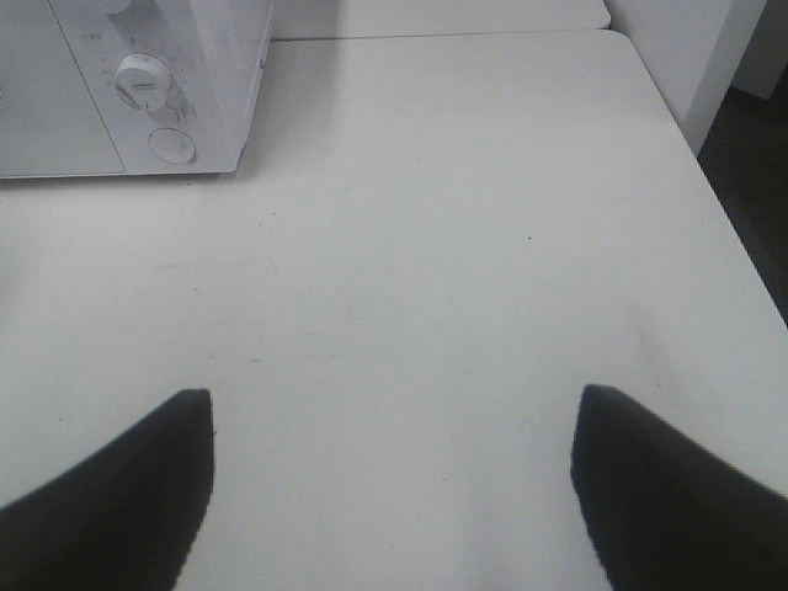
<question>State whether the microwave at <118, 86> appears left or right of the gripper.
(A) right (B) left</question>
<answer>B</answer>
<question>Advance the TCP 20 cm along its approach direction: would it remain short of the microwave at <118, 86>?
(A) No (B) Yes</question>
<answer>B</answer>
